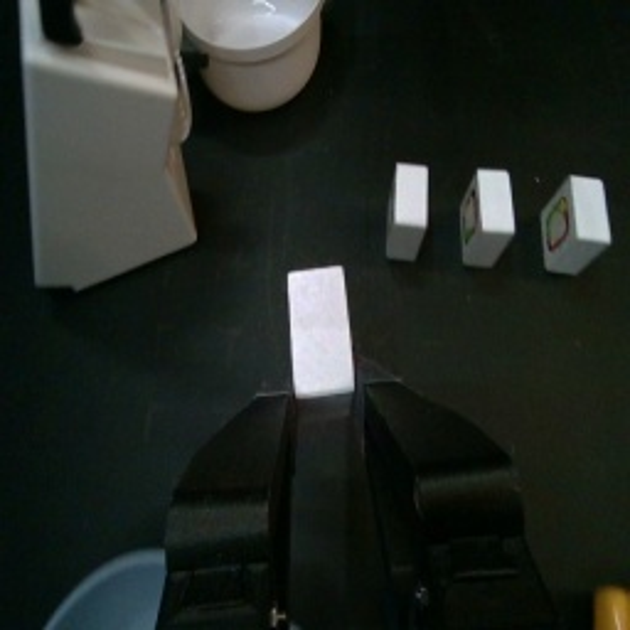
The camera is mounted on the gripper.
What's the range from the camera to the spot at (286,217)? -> 0.319 m.
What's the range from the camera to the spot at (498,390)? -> 0.275 m.
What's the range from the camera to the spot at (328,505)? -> 0.256 m.
